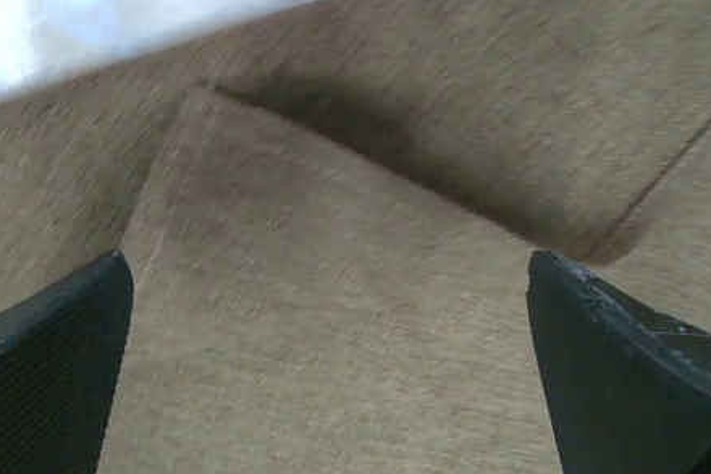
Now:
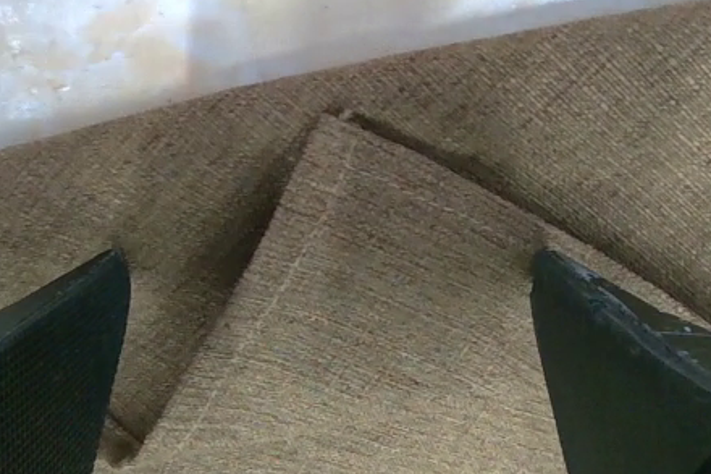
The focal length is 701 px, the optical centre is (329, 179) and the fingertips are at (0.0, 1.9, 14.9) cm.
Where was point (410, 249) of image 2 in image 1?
[271, 196]
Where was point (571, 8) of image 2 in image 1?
out of view
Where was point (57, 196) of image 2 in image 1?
out of view
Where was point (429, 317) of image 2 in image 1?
[299, 256]
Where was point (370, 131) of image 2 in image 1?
[231, 98]
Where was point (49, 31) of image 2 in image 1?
out of view
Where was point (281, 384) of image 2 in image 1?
[178, 317]
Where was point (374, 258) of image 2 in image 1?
[240, 205]
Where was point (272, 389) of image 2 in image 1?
[170, 321]
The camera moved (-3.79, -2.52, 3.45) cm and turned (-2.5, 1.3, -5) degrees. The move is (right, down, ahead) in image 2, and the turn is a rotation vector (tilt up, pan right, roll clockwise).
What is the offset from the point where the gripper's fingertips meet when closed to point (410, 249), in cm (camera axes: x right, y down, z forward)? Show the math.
Same point in image 1: (271, 196)
Lens distortion: small
Without the rotation = (271, 196) rotated by (2.5, -1.3, 5) degrees = (255, 160)
Disparity in x = 255 - 410 = -155 px
Pixels from centre = 255 - 329 = -74 px
Depth = (focal length · move right - pixels from centre · move ahead) / disparity = (701 · (-3.79) - (-74) · 3.45) / (-155) = (-2656.79 - (-255.3)) / (-155) = -2401.49 / (-155) = 15.5 cm
Right of the camera = (x - centre x) · depth / focal length = (410 - 329) · 15.5 / 701 = 1.8 cm
Down from the camera = (y - centre y) · depth / focal length = (249 - 179) · 15.5 / 701 = 1.5 cm
Offset = (right, down, depth) - fingertips = (1.8, 1.5, 15.5) - (0.0, 1.9, 14.9) = (1.8, -0.4, 0.6) cm
Is that point where the fingertips would close? maybe
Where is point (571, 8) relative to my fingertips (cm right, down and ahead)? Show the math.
Same point in image 1: out of view, so can't triangulate
Depth by eye ≈ 14.4 cm
Right of the camera = (x - centre x) · depth / focal length = (571 - 329) · 14.4 / 701 = 5.0 cm
Down from the camera = (y - centre y) · depth / focal length = (8 - 179) · 14.4 / 701 = -3.5 cm
Offset = (right, down, depth) - fingertips = (5.0, -3.5, 14.4) - (0.0, 1.9, 14.9) = (5.0, -5.4, -0.5) cm
Is that point where the fingertips would close? no
